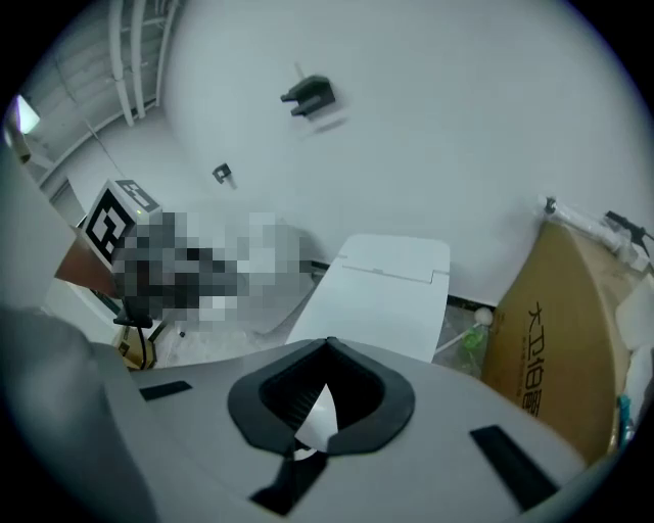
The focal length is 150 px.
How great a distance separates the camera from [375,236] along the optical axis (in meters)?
0.611

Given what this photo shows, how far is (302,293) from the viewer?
1.189 metres

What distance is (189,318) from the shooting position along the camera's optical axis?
4.719 ft

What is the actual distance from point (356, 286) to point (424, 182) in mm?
447

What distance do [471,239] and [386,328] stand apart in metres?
0.512

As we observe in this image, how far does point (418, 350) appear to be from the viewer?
296 millimetres

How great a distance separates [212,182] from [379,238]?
2003 mm

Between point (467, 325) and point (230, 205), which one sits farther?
point (230, 205)

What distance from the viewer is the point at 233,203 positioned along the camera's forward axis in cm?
151.6

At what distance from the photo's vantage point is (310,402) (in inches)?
3.13

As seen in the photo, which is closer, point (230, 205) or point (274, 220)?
point (274, 220)

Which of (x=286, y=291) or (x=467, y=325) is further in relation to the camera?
(x=286, y=291)

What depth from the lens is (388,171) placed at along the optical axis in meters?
0.513

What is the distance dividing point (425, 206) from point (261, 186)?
3.496 ft

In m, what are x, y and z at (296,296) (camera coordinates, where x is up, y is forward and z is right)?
(-0.251, 1.152, -0.239)

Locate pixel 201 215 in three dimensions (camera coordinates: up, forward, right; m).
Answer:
(0.702, 1.799, -1.808)

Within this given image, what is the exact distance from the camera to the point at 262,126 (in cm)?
63.0
